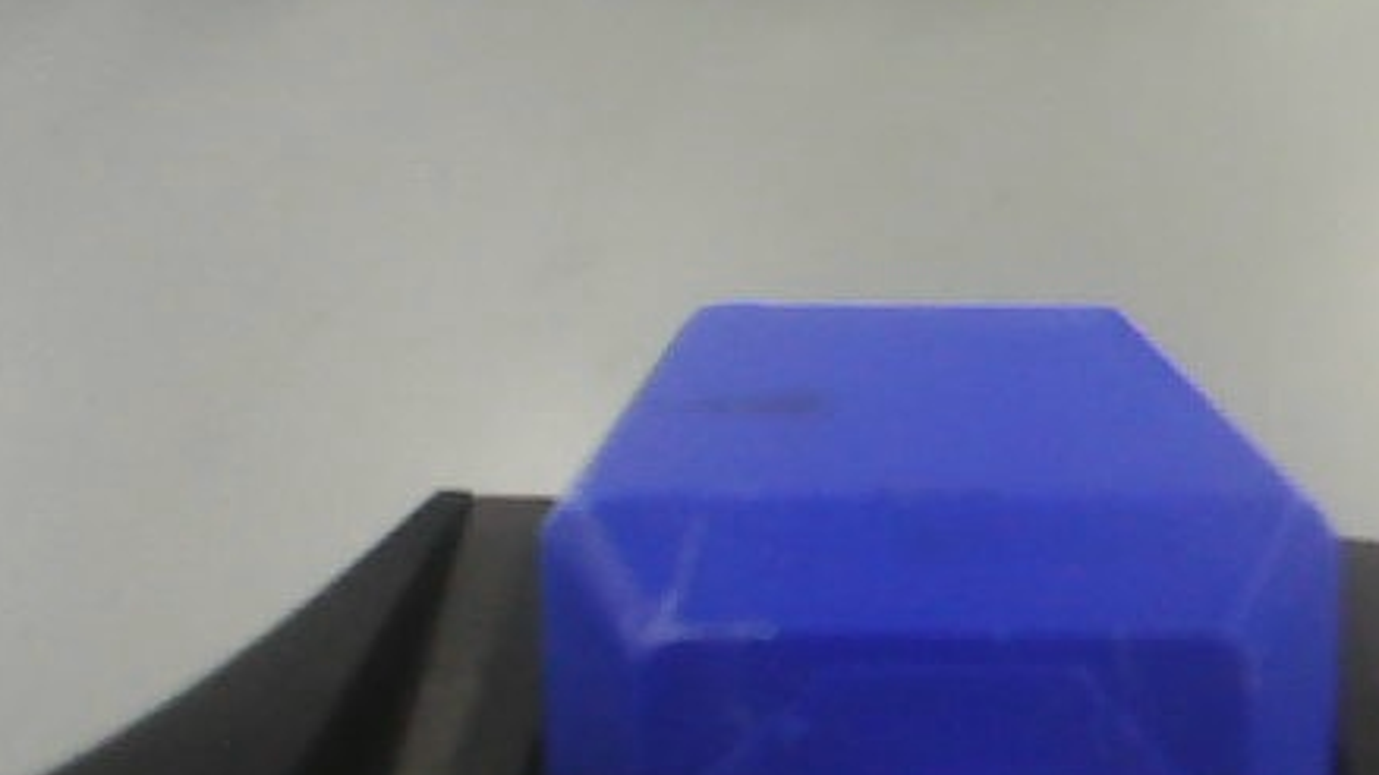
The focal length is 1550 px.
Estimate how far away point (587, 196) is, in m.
1.852
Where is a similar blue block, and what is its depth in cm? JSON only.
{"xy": [939, 631], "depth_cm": 7.7}
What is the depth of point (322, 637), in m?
0.093
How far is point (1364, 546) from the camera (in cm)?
10.6
